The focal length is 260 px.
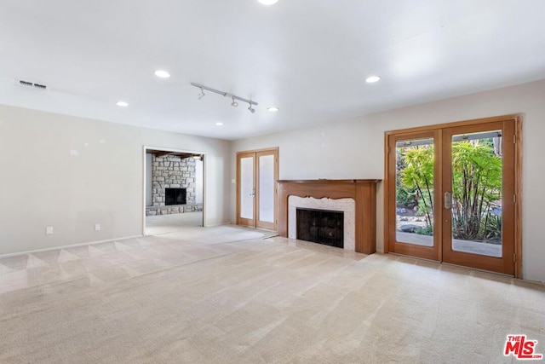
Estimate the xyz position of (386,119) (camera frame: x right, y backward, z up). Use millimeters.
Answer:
(1990, -4555, 1088)

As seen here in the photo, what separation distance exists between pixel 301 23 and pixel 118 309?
3.06m

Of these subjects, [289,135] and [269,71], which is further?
[289,135]

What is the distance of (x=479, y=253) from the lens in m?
3.69

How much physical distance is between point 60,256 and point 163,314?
10.3 ft

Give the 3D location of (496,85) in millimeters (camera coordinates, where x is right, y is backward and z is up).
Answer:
(2930, -3396, 1256)

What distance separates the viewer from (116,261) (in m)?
4.04

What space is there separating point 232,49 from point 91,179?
4.35 meters

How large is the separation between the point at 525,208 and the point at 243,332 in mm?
3757

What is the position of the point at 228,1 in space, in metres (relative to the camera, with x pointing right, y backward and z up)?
(-0.31, -1.83, 1.27)

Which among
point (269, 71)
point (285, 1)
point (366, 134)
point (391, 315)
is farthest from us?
point (366, 134)

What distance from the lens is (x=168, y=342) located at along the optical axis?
203 cm

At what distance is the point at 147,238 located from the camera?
571 centimetres

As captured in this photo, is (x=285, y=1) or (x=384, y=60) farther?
(x=384, y=60)

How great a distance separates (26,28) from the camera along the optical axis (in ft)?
6.99

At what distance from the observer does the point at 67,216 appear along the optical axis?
487cm

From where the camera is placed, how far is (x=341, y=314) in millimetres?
2445

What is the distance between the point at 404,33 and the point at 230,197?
20.7 feet

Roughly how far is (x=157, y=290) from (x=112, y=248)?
2.48 meters

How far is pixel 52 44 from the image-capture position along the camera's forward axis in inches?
94.1

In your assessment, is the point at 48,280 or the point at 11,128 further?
the point at 11,128

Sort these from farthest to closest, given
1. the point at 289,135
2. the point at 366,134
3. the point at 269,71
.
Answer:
the point at 289,135, the point at 366,134, the point at 269,71

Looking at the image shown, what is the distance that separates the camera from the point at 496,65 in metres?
2.80
